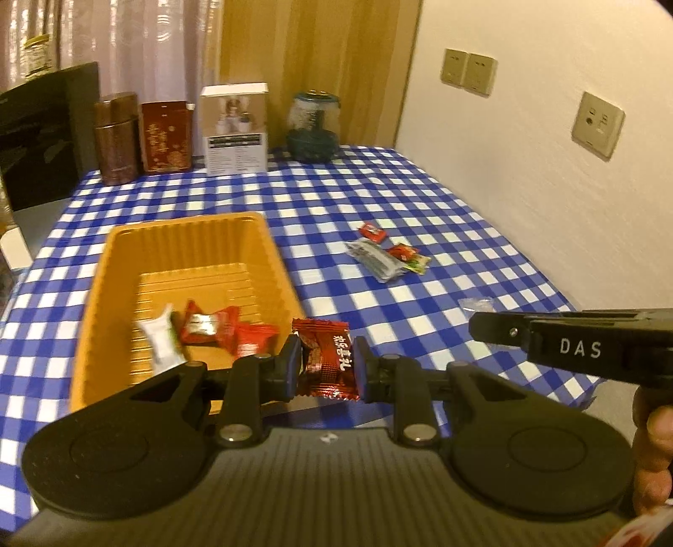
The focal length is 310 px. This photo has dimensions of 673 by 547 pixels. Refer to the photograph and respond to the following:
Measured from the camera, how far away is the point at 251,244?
40.9 centimetres

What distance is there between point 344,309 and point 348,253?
0.368ft

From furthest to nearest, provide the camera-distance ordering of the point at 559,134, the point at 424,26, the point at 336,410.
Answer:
the point at 424,26
the point at 559,134
the point at 336,410

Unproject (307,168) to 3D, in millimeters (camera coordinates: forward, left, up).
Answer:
(691, 47, 222)

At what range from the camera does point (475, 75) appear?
1.753ft

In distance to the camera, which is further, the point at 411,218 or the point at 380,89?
the point at 380,89

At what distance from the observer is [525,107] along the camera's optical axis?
1.470 feet

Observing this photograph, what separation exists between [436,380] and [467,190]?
0.661m

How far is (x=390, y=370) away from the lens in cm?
9.9

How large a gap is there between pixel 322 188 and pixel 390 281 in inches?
11.16

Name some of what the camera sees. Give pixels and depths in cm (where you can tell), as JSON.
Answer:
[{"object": "glass jar", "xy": [313, 128]}, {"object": "red box", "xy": [165, 137], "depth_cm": 56.4}, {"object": "orange tray", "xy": [185, 242], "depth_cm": 38.6}, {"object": "dark red candy packet", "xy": [326, 358], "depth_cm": 14.3}, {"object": "white box", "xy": [234, 128], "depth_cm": 57.6}, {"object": "wall", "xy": [547, 168], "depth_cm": 43.8}]

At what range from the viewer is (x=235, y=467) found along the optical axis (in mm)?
49

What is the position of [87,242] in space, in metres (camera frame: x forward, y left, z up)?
(0.409, 0.400, 0.040)

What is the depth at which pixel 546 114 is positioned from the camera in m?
0.408

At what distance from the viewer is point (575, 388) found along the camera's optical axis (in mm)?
291

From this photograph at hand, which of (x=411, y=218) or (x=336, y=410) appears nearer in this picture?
(x=336, y=410)

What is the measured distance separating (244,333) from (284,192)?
1.190 feet

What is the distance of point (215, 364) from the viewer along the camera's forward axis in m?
0.295
